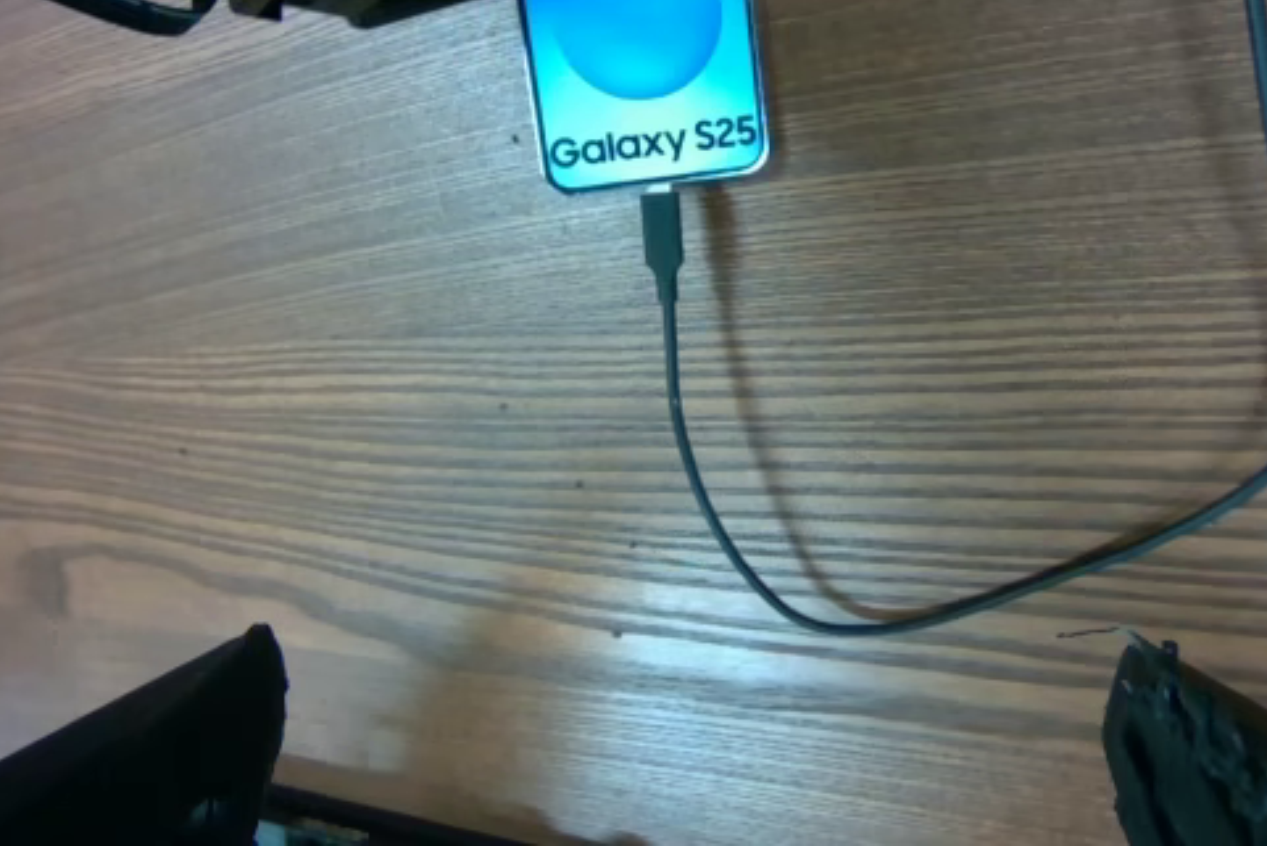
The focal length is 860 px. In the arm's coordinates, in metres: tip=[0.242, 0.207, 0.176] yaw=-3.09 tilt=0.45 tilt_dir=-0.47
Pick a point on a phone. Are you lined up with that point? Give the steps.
Phone: pixel (638, 6)
Going straight down, the gripper lands at: (937, 367)
Offset right in the picture ≈ -0.091 m
Offset up in the picture ≈ 0.107 m
Picture right, in the arm's axes = (cos(yaw), sin(yaw)) = (cos(-3.09), sin(-3.09)) = (-0.999, -0.052)
Picture up, in the arm's axes = (-sin(yaw), cos(yaw)) = (0.052, -0.999)
Move = offset right * picture right + offset up * picture up = -0.091 * (-0.999, -0.052) + 0.107 * (0.052, -0.999) = (0.096, -0.102) m
Goal = tip + move = (0.242, 0.207) + (0.096, -0.102) = (0.338, 0.105) m
Distance to move = sqrt(0.096^2 + (-0.102)^2) = 0.140 m
Lined up (within 0.02 m)? 0.140 >= 0.02, so no
